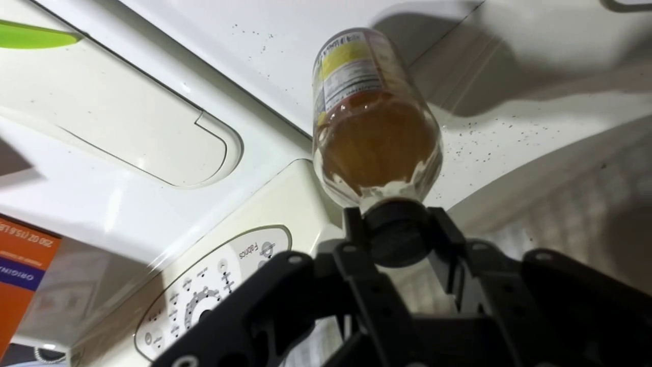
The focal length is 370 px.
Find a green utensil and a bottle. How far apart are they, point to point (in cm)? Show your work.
Green utensil: at (21, 36), depth ≈ 30.0 cm
Bottle: at (377, 135), depth ≈ 18.5 cm
Offset across the image ≈ 28.6 cm
Depth offset = 30.0 − 18.5 = 11.5 cm
Distance = √(offset across the image² + depth offset²) = √(28.6² + 11.5²) = 30.8 cm
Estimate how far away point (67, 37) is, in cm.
30.4
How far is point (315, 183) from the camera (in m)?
0.429
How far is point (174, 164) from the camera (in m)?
0.419
